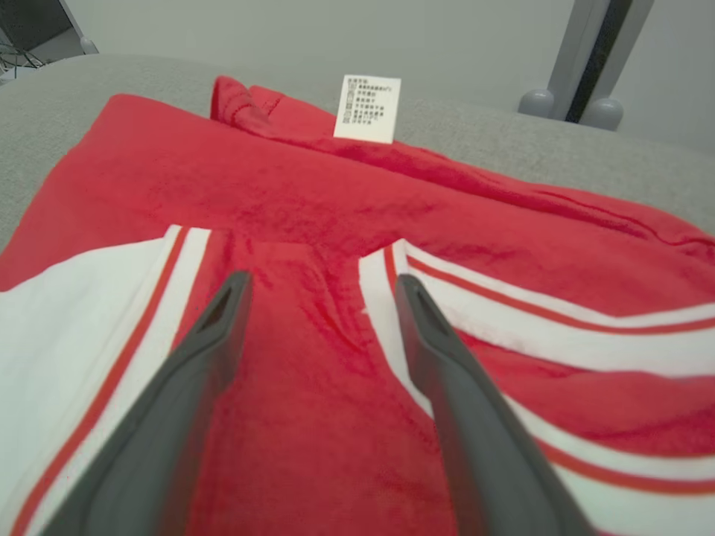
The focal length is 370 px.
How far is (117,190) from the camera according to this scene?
0.522 ft

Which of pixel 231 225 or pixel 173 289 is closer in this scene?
pixel 173 289

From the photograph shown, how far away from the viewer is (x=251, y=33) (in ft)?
1.833

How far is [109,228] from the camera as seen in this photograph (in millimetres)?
147

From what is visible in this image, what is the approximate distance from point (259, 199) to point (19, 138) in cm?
26.6

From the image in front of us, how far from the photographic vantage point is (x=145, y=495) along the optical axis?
52 millimetres

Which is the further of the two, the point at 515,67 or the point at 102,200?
the point at 515,67

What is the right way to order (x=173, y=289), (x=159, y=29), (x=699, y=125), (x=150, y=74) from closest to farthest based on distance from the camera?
(x=173, y=289)
(x=150, y=74)
(x=699, y=125)
(x=159, y=29)

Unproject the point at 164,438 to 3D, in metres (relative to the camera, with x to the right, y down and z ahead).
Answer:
(-0.033, 0.029, 0.059)

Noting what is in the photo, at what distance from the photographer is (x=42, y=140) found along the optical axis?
10.35 inches

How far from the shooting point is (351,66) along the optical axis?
0.528 metres

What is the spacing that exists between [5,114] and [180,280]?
351mm

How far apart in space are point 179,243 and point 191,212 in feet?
0.072

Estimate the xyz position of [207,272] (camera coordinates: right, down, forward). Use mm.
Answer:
(-55, 2, 131)

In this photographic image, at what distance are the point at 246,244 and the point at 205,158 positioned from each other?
55 millimetres

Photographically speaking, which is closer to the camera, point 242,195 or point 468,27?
point 242,195

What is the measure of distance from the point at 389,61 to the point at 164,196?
450mm

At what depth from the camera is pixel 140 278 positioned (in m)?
0.127

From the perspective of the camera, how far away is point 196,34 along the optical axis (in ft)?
1.971

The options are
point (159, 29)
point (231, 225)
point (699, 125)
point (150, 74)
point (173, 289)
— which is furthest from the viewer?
point (159, 29)

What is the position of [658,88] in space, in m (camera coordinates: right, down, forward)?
(0.325, -0.194, 0.406)

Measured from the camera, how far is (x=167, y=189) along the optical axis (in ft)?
0.525
